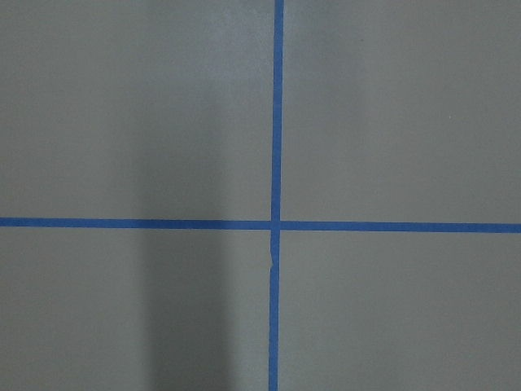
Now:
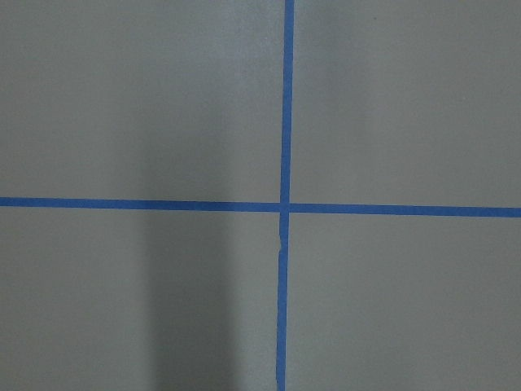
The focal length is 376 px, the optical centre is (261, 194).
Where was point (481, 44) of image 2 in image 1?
[466, 64]
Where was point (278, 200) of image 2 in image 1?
[268, 218]
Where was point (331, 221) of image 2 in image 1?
[321, 238]
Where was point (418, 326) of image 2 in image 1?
[407, 340]
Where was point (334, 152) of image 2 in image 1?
[323, 171]
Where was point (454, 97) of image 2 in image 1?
[440, 116]
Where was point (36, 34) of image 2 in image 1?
[31, 57]
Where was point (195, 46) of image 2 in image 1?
[187, 68]
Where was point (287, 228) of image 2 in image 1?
[278, 245]
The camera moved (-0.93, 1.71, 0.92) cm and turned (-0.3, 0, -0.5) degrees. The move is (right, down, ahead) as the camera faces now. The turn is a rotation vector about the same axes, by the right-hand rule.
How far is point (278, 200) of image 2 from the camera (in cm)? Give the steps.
Same point in image 1: (268, 218)
Lens distortion: small
Corrected for the turn = (268, 218) rotated by (0.3, 0, 0.5) degrees = (268, 216)
Shift in y = 216 − 200 = 16 px
Pixels from centre = 216 − 194 = 22 px
Depth = (focal length × move down − pixels from centre × move ahead) ÷ shift = (376 × 1.71 − 22 × 0.92) ÷ 16 = (642.96 − 20.24) ÷ 16 = 622.72 ÷ 16 = 38.9 cm
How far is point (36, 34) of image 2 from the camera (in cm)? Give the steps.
Same point in image 1: (31, 57)
Lens distortion: small
Corrected for the turn = (31, 57) rotated by (0.3, 0, 0.5) degrees = (32, 53)
Shift in y = 53 − 34 = 19 px
Pixels from centre = 53 − 194 = -141 px
Depth = (focal length × move down − pixels from centre × move ahead) ÷ shift = (376 × 1.71 − (-141) × 0.92) ÷ 19 = (642.96 − (-129.72)) ÷ 19 = 772.68 ÷ 19 = 40.7 cm
